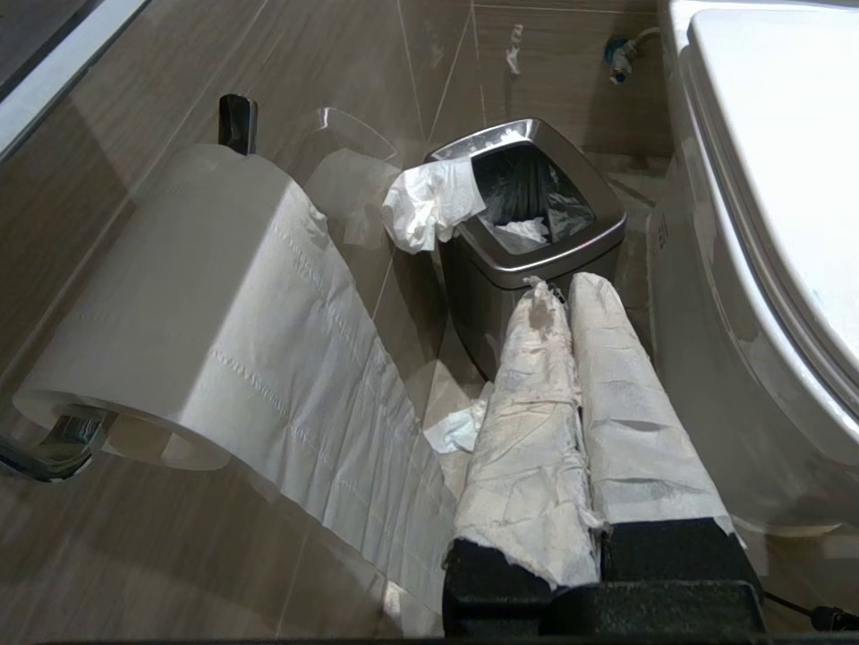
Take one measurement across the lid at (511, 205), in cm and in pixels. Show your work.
True size ≈ 18.4 cm
Edges: (457, 226), (598, 173)
Apparent size = √((598 - 457)² + (226 - 173)²) = 151 px
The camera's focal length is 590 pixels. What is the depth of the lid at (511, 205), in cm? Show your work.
Depth = focal length · true size / apparent size = 590 · 18.4 / 151 = 71.9 cm
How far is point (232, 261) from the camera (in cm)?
20.7
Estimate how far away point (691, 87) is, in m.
0.567
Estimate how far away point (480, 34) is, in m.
1.011
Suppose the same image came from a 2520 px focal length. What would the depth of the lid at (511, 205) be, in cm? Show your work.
Depth = focal length · true size / apparent size = 2520 · 18.4 / 151 = 307.1 cm
